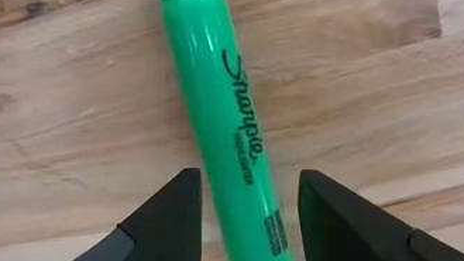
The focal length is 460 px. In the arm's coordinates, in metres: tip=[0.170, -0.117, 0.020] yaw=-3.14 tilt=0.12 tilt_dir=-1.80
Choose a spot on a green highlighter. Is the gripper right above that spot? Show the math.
Green highlighter: at (223, 124)
Going straight down, the gripper lands at: (254, 185)
Error right in the picture ≈ -0.008 m
Error up in the picture ≈ 0.016 m
Picture right, in the arm's axes = (cos(yaw), sin(yaw)) = (cos(-3.14), sin(-3.14)) = (-1.000, -0.002)
Picture up, in the arm's axes = (-sin(yaw), cos(yaw)) = (0.002, -1.000)
Move = error right × picture right + error up × picture up = -0.008 × (-1.000, -0.002) + 0.016 × (0.002, -1.000) = (0.008, -0.016) m
Target = tip + move = (0.170, -0.117) + (0.008, -0.016) = (0.178, -0.133) m
Length of the move = √(0.008² + (-0.016)²) = 0.018 m
Lined up (within 0.02 m)? 0.018 < 0.02, so yes
